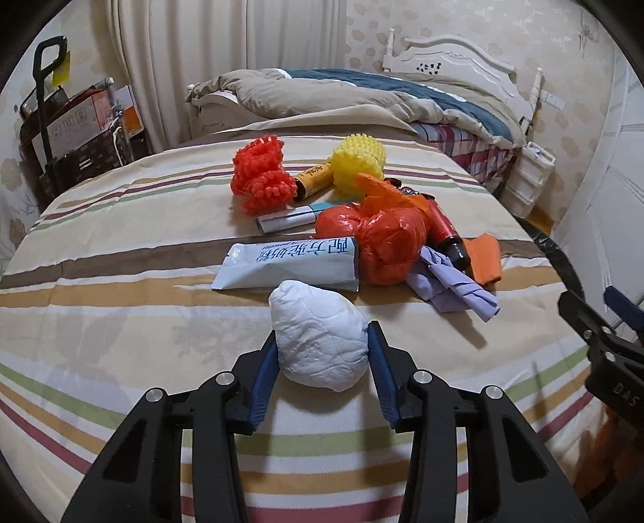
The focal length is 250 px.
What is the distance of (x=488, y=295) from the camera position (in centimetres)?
12.8

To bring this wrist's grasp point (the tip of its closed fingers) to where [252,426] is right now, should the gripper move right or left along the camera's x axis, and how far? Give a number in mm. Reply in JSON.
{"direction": "left", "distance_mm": 22}

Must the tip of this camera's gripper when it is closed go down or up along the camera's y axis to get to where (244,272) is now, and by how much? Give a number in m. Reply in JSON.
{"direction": "up", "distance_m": 0.033}

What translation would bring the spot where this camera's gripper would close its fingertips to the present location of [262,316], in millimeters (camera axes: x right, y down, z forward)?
(-36, -8, 11)

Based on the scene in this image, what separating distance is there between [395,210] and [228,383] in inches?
5.09

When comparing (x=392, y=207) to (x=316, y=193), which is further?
(x=316, y=193)

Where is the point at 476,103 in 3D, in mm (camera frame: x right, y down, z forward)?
(1051, -1147, 1156)

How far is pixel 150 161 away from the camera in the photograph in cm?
28.8

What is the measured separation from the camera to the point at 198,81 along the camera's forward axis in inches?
48.16

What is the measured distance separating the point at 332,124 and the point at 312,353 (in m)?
0.377

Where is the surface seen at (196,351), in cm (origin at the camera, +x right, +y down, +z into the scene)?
(-7.2, 4.6, 12.2)

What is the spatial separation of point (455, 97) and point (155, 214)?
6.043 feet

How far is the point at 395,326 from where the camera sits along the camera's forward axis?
0.464 feet

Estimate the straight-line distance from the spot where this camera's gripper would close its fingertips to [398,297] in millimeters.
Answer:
58

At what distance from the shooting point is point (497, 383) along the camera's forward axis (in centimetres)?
11.4

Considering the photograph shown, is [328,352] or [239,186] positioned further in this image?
[239,186]

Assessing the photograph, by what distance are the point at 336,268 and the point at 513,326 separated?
0.142 meters

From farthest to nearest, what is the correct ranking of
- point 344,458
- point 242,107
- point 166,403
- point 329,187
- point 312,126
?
point 242,107, point 312,126, point 329,187, point 344,458, point 166,403

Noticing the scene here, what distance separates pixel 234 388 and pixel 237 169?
0.163 metres

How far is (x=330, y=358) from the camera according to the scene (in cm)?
10.1

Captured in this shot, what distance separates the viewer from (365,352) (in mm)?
106

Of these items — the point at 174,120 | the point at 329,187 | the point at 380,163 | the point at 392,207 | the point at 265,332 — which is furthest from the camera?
the point at 174,120

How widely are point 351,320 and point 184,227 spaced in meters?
0.171

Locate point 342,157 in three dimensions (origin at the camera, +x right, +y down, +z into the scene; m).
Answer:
(0.016, -0.095, 0.192)

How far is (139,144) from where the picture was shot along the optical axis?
1.179 meters

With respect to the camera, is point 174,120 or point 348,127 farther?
point 174,120

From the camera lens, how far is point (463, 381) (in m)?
0.117
